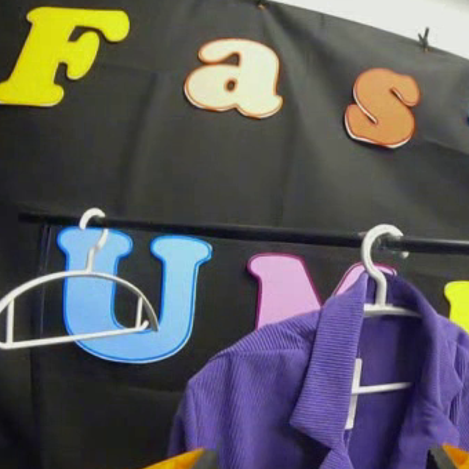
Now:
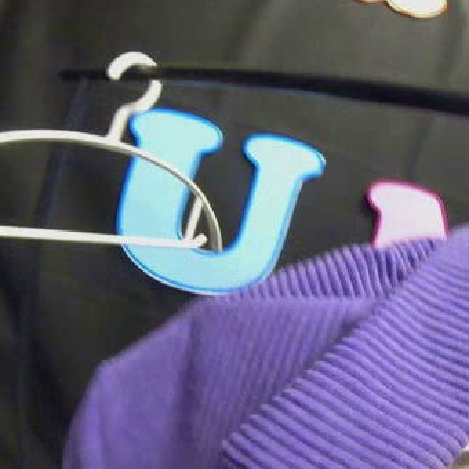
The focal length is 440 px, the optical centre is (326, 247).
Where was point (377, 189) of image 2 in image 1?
[254, 262]
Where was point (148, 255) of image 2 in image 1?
[97, 344]
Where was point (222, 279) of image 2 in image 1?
[157, 350]
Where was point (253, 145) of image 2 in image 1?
[157, 245]
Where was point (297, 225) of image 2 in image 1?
[201, 300]
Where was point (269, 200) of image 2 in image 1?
[177, 285]
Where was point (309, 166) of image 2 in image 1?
[201, 253]
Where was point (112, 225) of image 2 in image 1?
[63, 326]
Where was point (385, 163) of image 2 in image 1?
[256, 239]
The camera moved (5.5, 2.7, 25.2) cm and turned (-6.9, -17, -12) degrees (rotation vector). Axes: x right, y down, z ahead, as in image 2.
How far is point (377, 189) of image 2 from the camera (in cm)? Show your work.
In image 1: (254, 262)
Lens distortion: too large to triangulate
Depth by eye ≈ 73.9 cm
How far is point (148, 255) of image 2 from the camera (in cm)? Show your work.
In image 1: (97, 344)
Lens distortion: too large to triangulate
Depth by eye ≈ 71.8 cm
